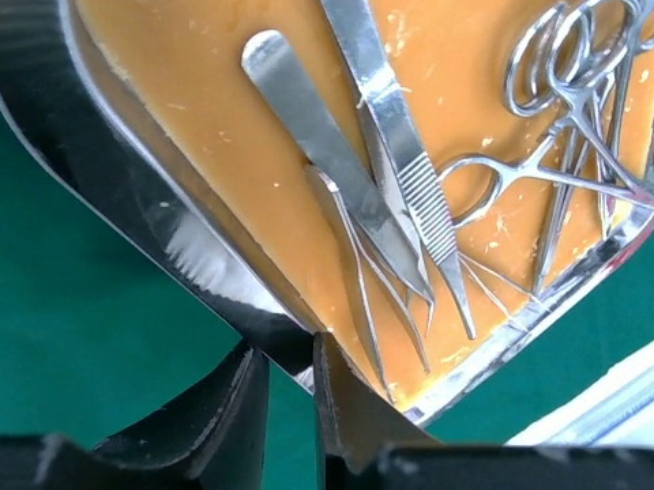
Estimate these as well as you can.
Q1. What's the depth to point (308, 11)? Tell me briefly.
A1. It's roughly 105mm from the lens.

Q2. Estimate how far from the lens point (30, 336) is. Tell me briefly.
A2. I'd estimate 159mm.

Q3. Work out how far point (228, 413) is from the camera's viewpoint. Tell me briefly.
A3. That's 85mm.

Q4. Find the distance between point (619, 330) and the camera. Tell me briefly.
A4. I'd say 328mm.

Q5. Is it more than 86mm from the camera to point (391, 119)? Return a boolean.
A5. true

Q6. I need to know: is point (541, 206) over 460mm from the camera? Return a boolean.
A6. false

